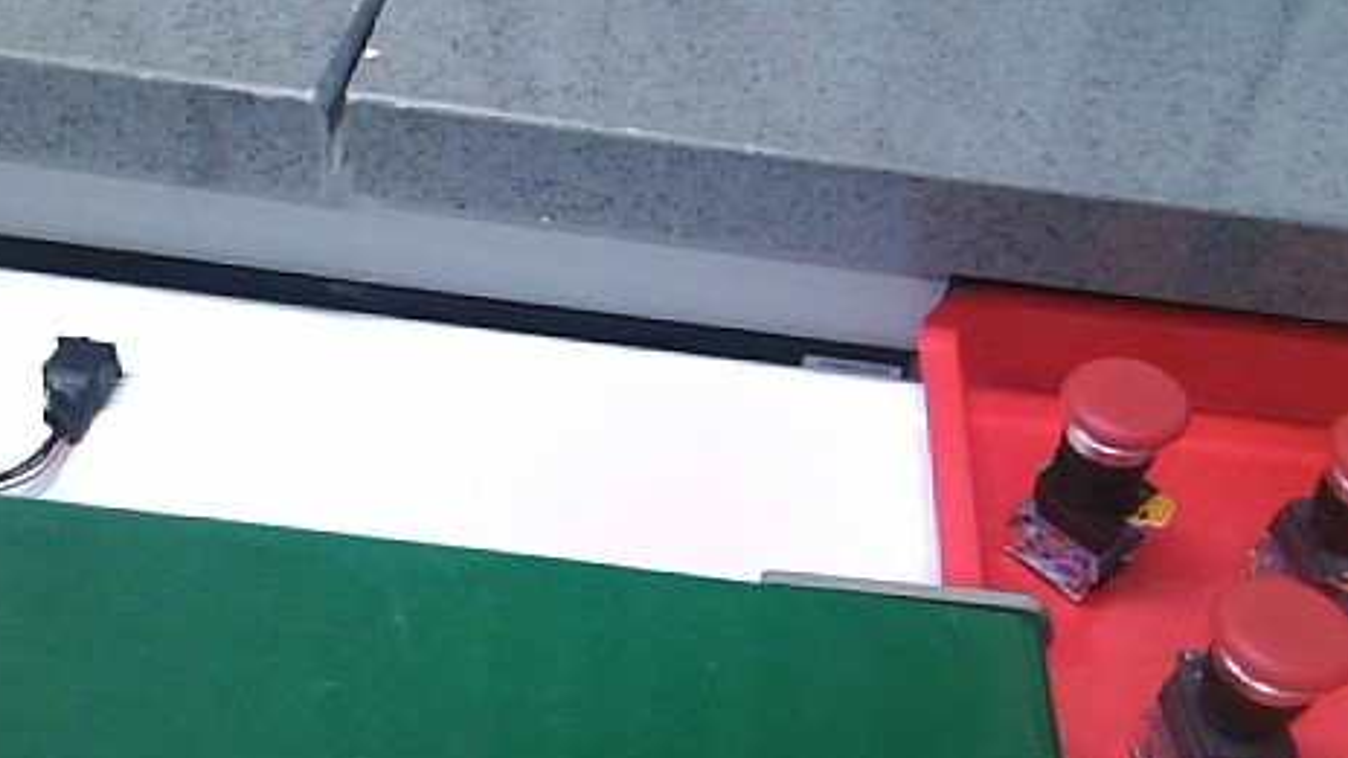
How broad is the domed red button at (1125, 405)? approx. 1.4 inches
